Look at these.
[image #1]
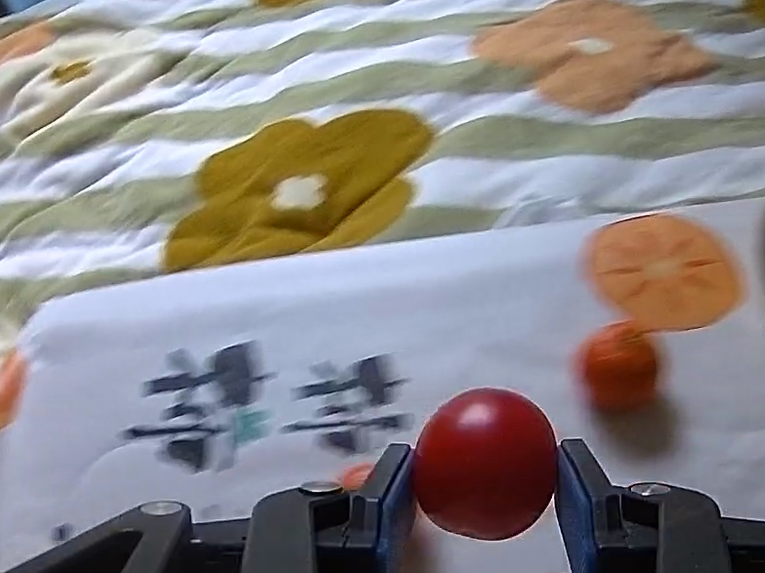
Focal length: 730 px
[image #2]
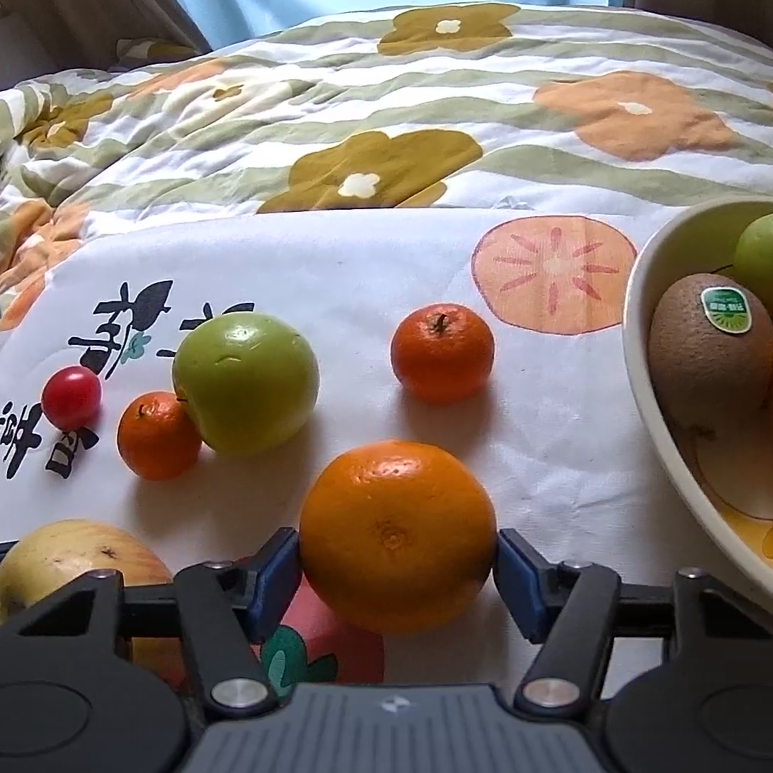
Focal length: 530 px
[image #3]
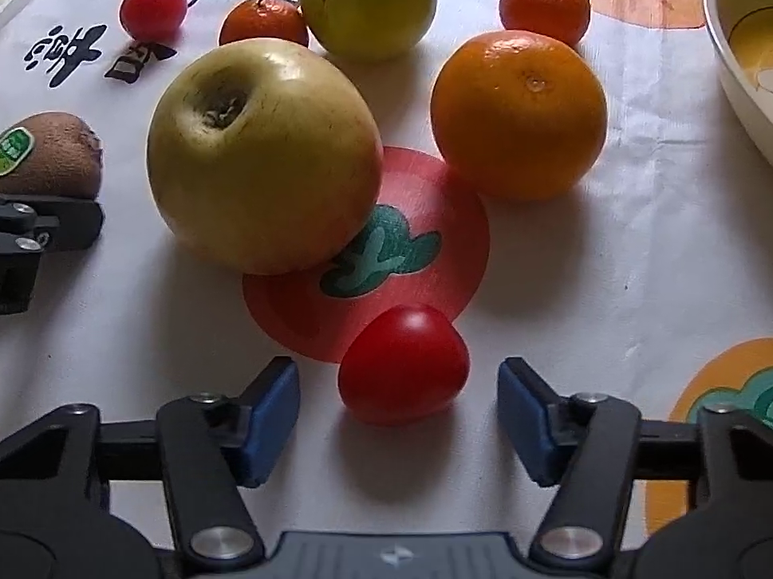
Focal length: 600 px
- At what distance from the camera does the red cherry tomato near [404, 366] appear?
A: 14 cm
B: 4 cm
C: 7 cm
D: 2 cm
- A
